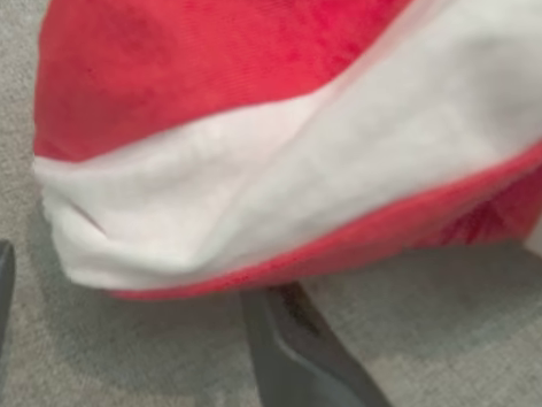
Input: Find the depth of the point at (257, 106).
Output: 8.6 centimeters.
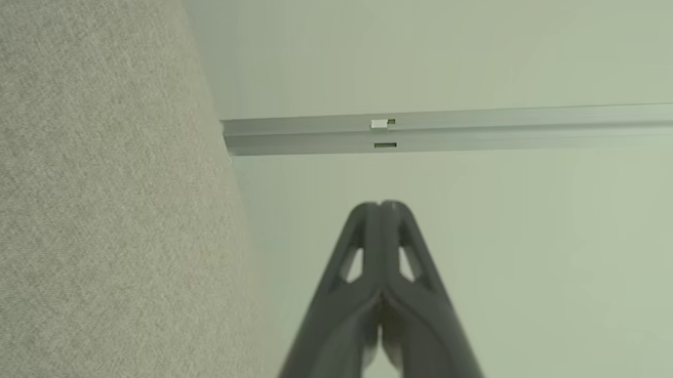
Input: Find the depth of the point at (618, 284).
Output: 91.8 centimeters.
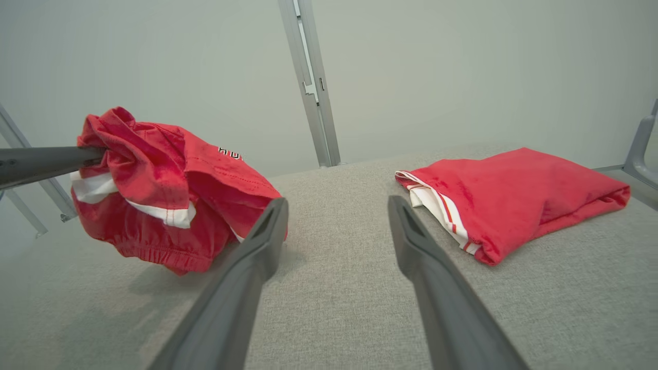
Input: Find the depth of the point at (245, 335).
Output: 6.4 centimeters.
